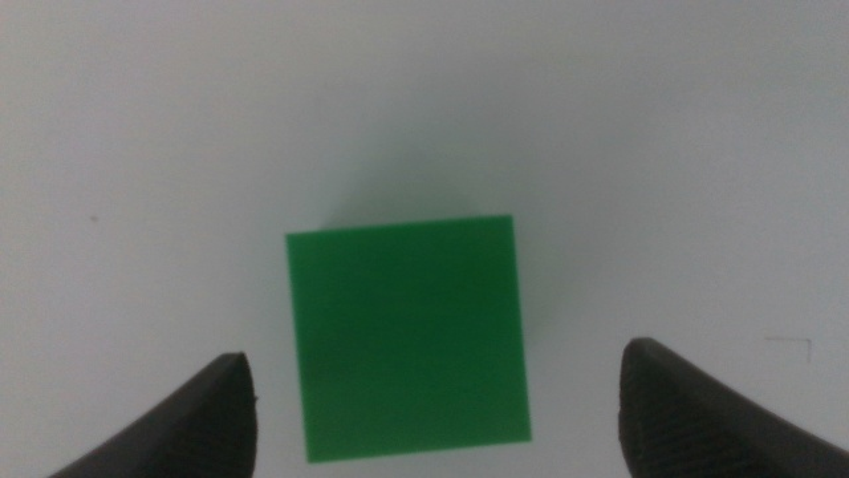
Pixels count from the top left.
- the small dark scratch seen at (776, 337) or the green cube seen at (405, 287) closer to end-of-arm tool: green cube
